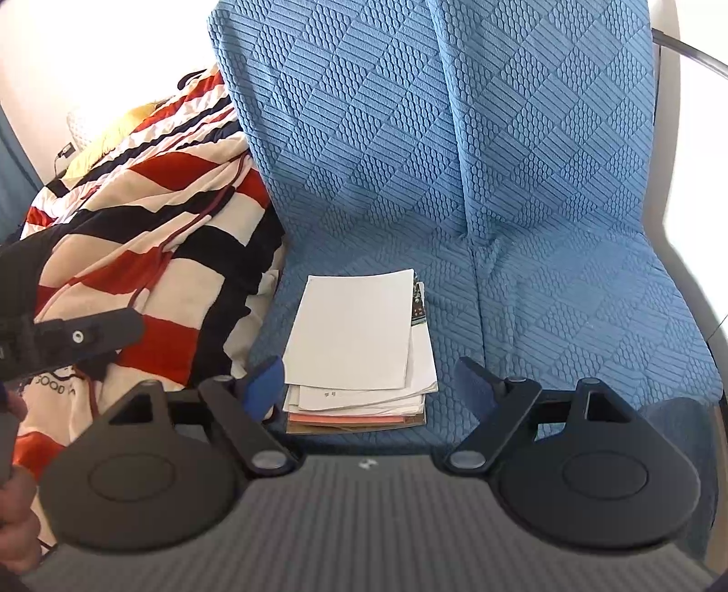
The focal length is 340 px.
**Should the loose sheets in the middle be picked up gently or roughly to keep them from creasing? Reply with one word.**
Gently

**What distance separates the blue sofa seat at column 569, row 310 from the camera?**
~43.7 cm.

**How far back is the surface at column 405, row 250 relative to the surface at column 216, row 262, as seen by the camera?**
~11.8 cm.

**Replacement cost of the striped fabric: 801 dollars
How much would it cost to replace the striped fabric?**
801 dollars

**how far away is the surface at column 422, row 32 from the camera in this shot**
~37.1 cm.

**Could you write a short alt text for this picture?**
A gripper reaches toward a stack of papers on a blue quilted cover, beside a boldly striped fabric.

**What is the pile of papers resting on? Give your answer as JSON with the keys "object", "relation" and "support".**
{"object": "pile of papers", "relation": "on", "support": "blue quilted cover"}

